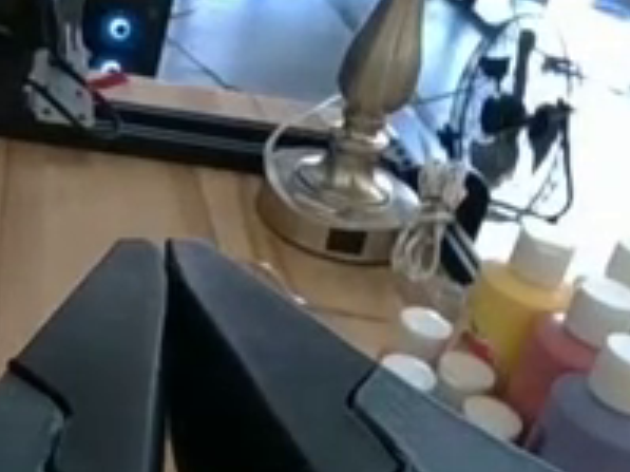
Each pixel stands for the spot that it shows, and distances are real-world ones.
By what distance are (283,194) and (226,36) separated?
2.865m

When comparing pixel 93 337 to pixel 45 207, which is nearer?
pixel 93 337

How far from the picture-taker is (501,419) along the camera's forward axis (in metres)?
0.504

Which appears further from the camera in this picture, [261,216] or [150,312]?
[261,216]

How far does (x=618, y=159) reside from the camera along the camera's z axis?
3.796 metres

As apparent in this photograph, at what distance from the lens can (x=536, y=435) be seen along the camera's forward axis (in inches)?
19.27

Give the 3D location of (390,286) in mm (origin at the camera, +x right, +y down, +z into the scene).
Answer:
(52, 36, 801)

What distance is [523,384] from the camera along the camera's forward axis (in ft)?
1.717

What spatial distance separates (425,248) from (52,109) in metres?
0.323

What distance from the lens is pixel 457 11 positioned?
4542 mm

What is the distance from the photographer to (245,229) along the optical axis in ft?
2.686

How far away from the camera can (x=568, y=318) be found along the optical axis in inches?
20.30

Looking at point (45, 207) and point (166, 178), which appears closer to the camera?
point (45, 207)

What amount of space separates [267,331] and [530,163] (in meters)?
3.106

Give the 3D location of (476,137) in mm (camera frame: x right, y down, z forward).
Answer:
(425, -274, 2970)

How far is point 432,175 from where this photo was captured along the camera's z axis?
858 millimetres

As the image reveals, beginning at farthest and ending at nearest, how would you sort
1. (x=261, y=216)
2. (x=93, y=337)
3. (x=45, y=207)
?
(x=261, y=216) → (x=45, y=207) → (x=93, y=337)

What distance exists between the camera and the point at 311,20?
4.052 m

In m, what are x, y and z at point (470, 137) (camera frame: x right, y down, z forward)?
(0.406, -0.273, 2.954)

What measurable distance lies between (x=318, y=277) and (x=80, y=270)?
18.1 centimetres

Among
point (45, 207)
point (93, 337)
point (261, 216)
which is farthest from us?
point (261, 216)

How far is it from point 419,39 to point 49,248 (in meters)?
0.316
